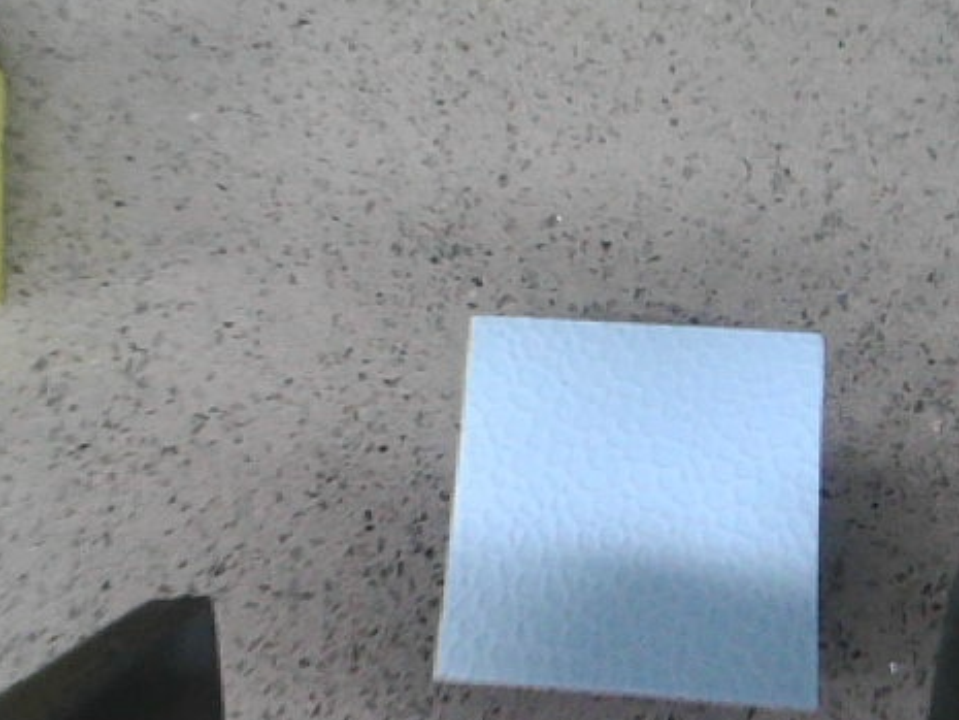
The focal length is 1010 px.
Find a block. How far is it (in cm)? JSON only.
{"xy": [636, 531], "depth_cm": 16.4}
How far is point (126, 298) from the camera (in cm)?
24.4
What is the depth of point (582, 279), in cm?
23.7
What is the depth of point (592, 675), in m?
0.159
